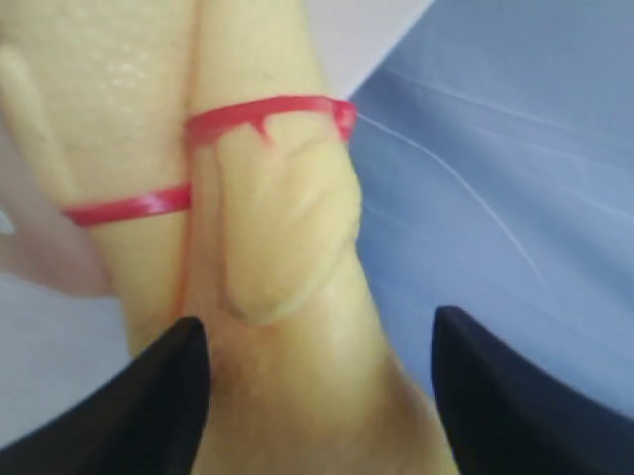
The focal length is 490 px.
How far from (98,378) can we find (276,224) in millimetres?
406

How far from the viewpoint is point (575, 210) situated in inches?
21.70

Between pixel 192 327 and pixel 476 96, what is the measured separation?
0.500m

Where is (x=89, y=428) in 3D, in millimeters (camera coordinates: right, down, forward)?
(-33, 31, 73)

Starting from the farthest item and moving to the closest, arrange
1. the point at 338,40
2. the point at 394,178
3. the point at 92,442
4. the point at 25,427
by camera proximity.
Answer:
the point at 394,178
the point at 25,427
the point at 338,40
the point at 92,442

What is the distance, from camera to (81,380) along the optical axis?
0.434m

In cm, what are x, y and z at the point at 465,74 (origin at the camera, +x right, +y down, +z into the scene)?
(16.1, -15.4, 53.1)

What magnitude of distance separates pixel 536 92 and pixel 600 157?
91 mm

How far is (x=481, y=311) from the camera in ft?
2.595

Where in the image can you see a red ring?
(268, 110)

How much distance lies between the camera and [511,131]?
0.538 m

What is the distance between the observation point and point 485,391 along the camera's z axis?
0.289ft

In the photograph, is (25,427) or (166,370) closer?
(166,370)

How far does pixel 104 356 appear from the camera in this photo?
443 mm

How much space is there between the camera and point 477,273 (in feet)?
2.421

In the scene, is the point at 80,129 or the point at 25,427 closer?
the point at 80,129

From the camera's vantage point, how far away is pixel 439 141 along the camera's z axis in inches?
24.28

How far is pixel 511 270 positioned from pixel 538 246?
2.82 inches
